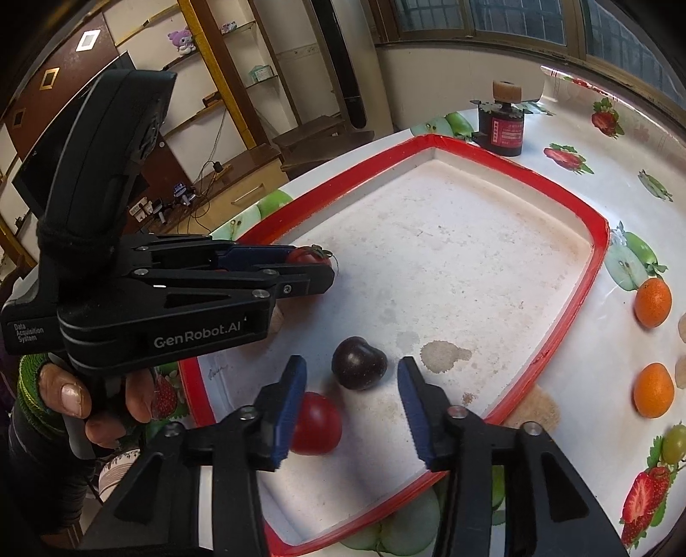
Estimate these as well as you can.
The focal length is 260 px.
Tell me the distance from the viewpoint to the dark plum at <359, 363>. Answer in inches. 5 inches
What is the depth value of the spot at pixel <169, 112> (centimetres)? 116 centimetres
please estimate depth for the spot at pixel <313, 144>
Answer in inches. 44 inches
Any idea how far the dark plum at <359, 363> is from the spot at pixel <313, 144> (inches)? 50 inches
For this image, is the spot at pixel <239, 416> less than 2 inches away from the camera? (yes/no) no
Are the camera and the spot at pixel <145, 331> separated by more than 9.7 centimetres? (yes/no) no
